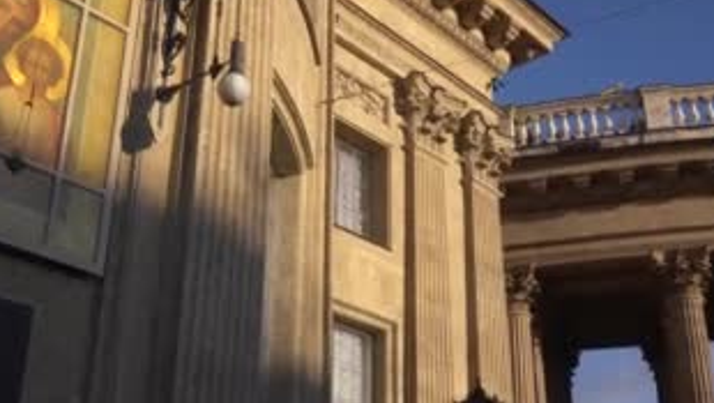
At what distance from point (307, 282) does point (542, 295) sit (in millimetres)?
13644

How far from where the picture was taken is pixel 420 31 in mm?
19267

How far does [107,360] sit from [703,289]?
17.4 m

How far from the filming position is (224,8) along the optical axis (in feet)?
32.3

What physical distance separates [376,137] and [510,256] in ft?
22.8

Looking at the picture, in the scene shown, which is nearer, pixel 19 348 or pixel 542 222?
pixel 19 348

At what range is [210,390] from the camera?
8.22 m

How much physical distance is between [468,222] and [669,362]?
22.7 ft

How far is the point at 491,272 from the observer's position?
18784mm

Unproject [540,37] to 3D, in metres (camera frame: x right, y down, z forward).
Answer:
(3.60, -3.21, 21.22)

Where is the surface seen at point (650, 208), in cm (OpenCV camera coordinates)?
(638, 15, 2338)

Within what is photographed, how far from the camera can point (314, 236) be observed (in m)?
12.6

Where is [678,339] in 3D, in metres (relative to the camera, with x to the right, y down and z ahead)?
(6.57, 2.82, 21.94)

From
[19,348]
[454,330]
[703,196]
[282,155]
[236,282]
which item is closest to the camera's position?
[19,348]

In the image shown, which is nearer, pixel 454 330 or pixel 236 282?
pixel 236 282

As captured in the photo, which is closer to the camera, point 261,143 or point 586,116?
point 261,143

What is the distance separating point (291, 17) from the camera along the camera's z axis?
12325 mm

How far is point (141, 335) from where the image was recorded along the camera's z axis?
8150 mm

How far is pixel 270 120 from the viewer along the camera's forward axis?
10828 millimetres

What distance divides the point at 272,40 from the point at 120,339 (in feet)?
12.5

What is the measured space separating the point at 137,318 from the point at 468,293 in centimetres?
1072

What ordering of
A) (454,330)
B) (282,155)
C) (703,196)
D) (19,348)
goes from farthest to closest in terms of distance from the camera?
(703,196) > (454,330) > (282,155) > (19,348)

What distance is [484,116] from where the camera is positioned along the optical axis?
20.1m
